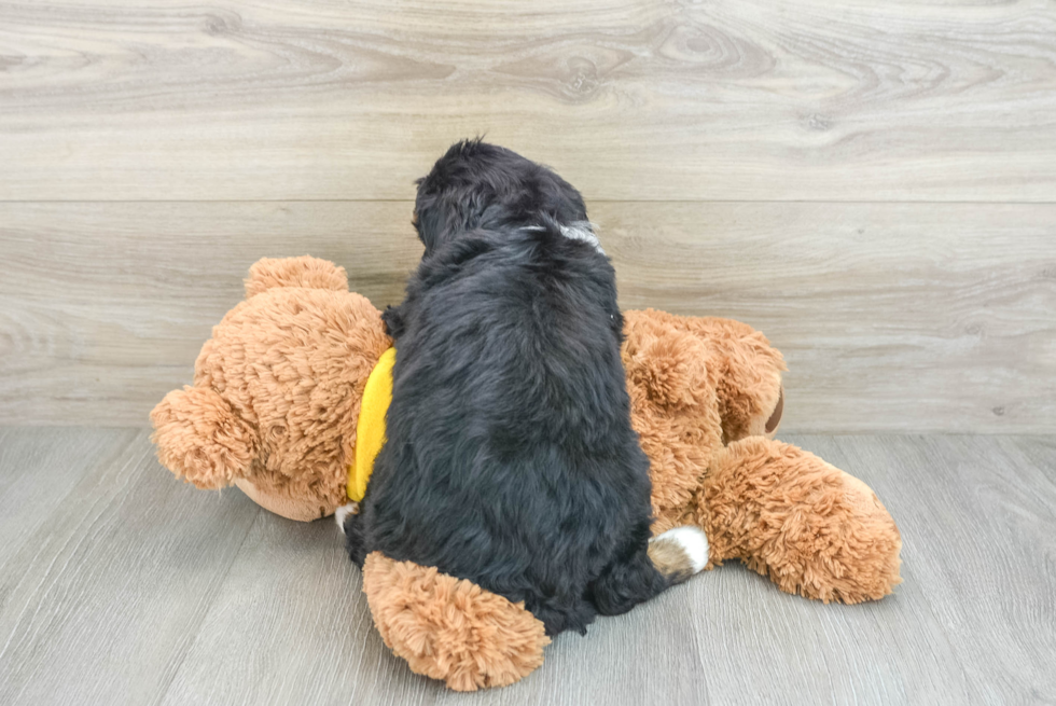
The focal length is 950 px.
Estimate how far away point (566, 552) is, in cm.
52.4
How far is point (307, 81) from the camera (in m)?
0.661
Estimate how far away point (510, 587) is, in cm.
52.3
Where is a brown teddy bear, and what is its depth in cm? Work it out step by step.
Position in the image: (679, 418)
Endpoints: (156, 407), (894, 526)
Span in pixels = √((894 − 156)² + (526 − 407)²) = 748 px
Actual span ≈ 46.0 cm
Distance from the camera = focal length × actual span ÷ span in pixels = 950 × 46.0 ÷ 748 = 58.4 cm
